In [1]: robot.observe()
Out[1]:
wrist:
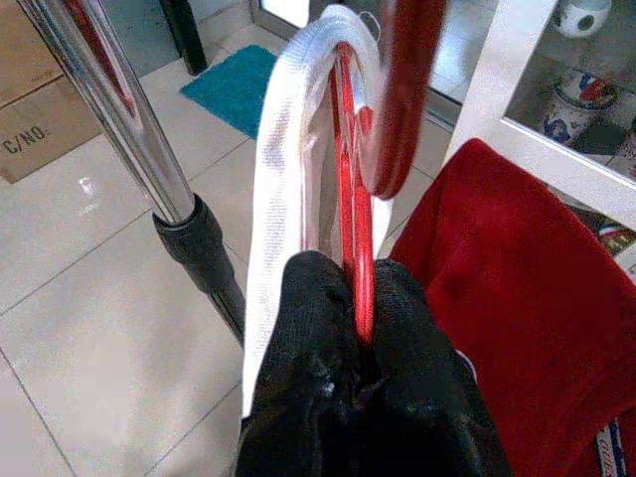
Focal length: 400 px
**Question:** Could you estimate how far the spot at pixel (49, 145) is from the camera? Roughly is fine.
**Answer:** 119 cm

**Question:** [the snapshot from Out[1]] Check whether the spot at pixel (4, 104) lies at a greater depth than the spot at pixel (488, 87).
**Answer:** Yes

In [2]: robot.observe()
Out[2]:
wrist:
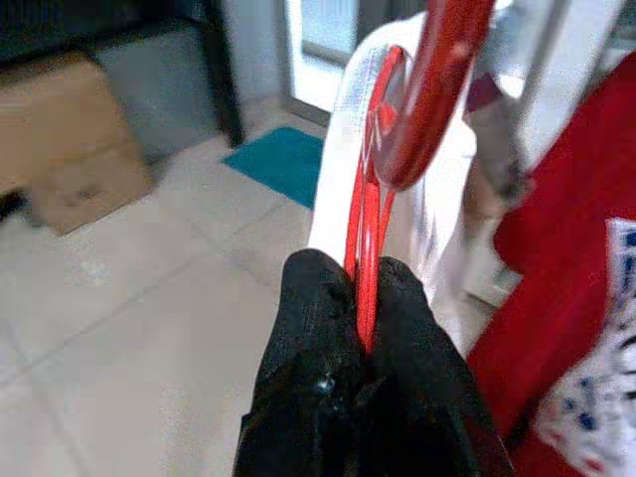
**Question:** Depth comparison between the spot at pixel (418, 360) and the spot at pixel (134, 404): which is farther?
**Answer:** The spot at pixel (134, 404)

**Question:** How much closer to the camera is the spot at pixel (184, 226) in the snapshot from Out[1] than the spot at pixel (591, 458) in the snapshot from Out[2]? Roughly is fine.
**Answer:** 5 cm

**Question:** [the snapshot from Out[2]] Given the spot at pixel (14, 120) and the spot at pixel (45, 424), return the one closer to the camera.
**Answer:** The spot at pixel (45, 424)

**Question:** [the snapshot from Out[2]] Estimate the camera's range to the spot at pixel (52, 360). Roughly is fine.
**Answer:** 92 cm

